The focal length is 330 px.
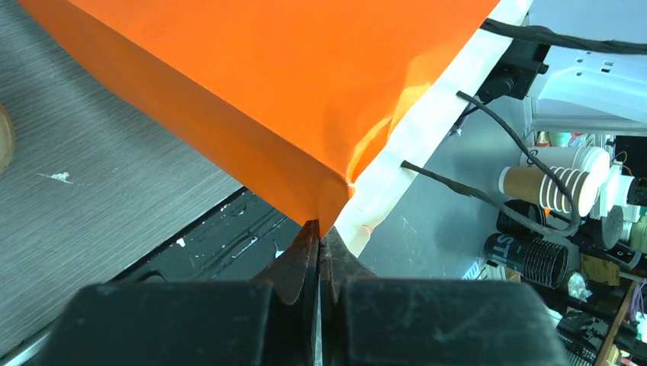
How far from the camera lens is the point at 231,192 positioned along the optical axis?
36.2 cm

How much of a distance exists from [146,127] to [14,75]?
0.306ft

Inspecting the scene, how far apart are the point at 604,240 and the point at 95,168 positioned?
2.31 metres

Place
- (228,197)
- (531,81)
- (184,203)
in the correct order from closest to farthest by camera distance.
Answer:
(184,203), (228,197), (531,81)

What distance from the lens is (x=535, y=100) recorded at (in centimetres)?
78.2

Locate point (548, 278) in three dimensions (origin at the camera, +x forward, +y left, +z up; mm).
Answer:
(634, -439, -182)

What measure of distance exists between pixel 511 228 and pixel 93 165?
78.6 cm

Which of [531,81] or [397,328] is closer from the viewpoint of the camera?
[397,328]

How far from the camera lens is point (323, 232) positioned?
0.400ft

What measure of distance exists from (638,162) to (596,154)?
88.4cm

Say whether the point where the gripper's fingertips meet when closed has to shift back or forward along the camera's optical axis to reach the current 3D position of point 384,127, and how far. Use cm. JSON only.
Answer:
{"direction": "back", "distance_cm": 4.4}

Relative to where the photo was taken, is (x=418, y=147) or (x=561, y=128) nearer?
(x=418, y=147)

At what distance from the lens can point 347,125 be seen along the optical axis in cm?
10.5

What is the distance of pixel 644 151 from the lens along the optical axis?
1233mm

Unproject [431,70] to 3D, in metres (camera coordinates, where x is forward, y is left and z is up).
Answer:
(0.115, -0.038, 0.040)

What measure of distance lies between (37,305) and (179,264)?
4.52 inches

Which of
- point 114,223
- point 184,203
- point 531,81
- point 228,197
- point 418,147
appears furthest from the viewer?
point 531,81

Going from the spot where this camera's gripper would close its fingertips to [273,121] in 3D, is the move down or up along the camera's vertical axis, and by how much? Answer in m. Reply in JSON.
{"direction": "up", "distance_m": 0.039}

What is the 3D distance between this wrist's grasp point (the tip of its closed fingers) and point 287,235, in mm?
270

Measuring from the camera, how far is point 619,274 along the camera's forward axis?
2834 mm

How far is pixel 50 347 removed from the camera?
30mm

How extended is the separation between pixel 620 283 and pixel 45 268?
12.594 ft

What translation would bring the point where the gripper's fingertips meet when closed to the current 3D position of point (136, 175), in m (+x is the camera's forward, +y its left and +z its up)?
(0.153, 0.170, 0.027)

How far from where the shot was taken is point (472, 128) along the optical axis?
0.64 m

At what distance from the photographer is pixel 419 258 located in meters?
0.60

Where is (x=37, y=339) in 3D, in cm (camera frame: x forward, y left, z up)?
(27.9, 24.4, -13.2)
